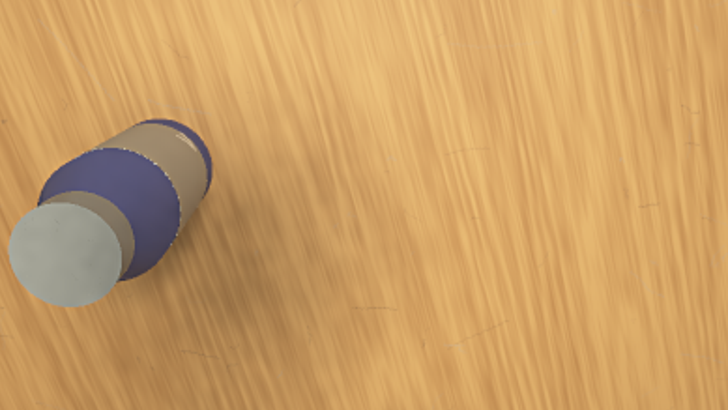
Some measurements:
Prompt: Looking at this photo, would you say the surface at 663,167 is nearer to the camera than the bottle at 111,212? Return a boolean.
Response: False

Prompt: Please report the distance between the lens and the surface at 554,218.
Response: About 32.1 centimeters.

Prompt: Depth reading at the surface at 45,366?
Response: About 32.8 centimeters.

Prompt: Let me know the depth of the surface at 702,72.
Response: About 30.7 centimeters.

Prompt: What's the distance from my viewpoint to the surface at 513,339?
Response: About 33.5 centimeters.

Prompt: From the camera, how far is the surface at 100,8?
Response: About 28.9 centimeters.

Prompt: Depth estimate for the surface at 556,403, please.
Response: About 34.5 centimeters.

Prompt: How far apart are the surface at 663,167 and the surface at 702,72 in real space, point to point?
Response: About 4.4 centimeters.

